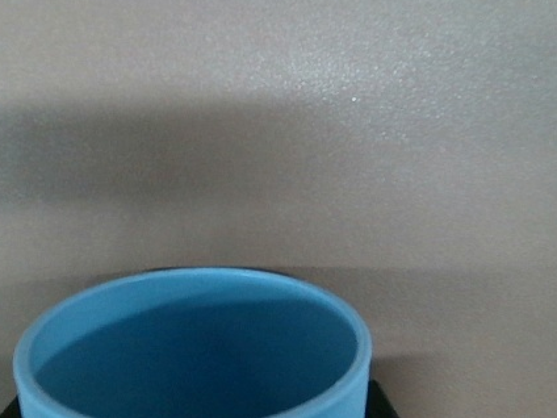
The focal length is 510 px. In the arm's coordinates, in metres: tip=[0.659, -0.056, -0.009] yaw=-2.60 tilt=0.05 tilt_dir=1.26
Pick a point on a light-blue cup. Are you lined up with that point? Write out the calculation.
Light-blue cup: at (185, 393)
Spot straight below the gripper: (203, 390)
Offset right in the image ≈ -0.005 m
Offset up in the image ≈ 0.005 m
Image right, in the arm's axes = (cos(yaw), sin(yaw)) = (cos(-2.60), sin(-2.60)) = (-0.857, -0.516)
Image up, in the arm's axes = (-sin(yaw), cos(yaw)) = (0.516, -0.857)
Move = offset right * image right + offset up * image up = -0.005 * (-0.857, -0.516) + 0.005 * (0.516, -0.857) = (0.007, -0.002) m
Target = tip + move = (0.659, -0.056) + (0.007, -0.002) = (0.666, -0.058) m
Distance to move = sqrt(0.007^2 + (-0.002)^2) = 0.007 m
Lined up (within 0.02 m)? 0.007 < 0.02, so yes
